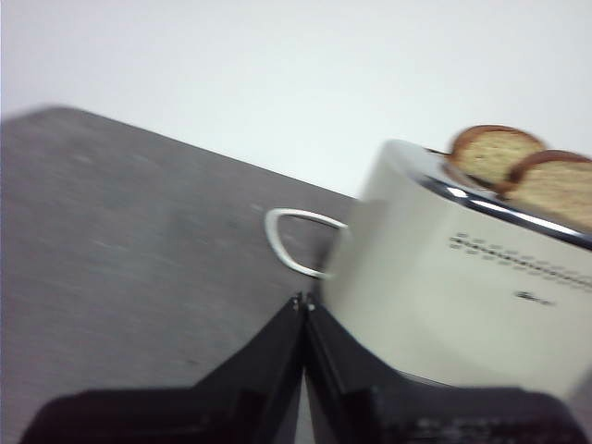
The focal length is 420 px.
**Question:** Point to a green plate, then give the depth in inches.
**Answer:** No green plate in view

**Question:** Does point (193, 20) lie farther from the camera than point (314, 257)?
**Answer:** Yes

